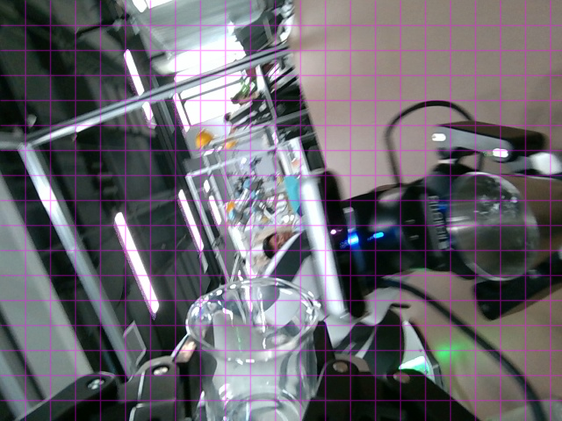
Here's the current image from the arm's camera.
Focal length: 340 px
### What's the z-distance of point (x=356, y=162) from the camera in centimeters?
About 93.3 cm from the camera.

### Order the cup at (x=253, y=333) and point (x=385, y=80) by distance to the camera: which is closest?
The cup at (x=253, y=333) is nearer.

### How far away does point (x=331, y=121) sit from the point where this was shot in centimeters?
105.7 cm.

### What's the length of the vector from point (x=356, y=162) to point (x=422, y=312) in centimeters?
My estimate is 41.7 cm.

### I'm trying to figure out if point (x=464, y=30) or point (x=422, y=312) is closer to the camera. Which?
It's point (x=464, y=30).

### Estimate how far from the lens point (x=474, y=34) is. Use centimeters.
Depth: 33.0 cm.

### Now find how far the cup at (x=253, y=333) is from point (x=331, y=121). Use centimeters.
Around 97.7 cm, point to point.

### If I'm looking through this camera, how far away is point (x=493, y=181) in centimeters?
17.6 cm or so.

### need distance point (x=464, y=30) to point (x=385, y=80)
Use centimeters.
23.0 cm

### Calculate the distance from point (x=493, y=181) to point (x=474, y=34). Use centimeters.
It's about 23.4 cm.

